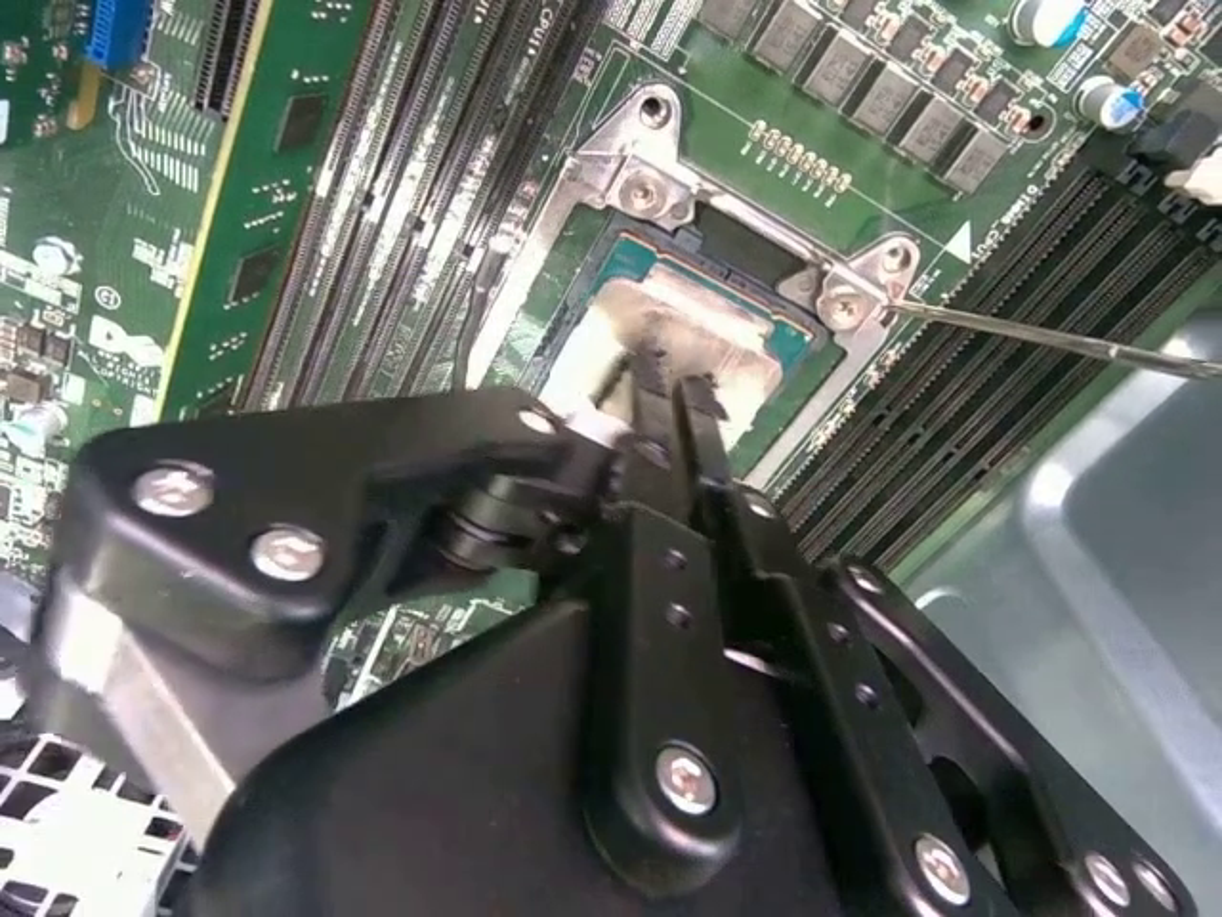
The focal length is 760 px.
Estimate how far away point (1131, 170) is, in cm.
12.7
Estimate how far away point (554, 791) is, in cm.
6.2
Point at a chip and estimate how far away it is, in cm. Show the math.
Location: (256, 268)
Edge pixels: (238, 301), (267, 249)
Size in pixels = √((267 - 238)² + (301 - 249)²) = 60 px
Physical size ≈ 1.1 cm
Depth = focal length · physical size / size in pixels = 760 · 1.1 / 60 = 13.9 cm
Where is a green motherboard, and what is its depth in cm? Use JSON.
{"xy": [273, 205], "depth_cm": 12.9}
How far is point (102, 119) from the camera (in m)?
0.138
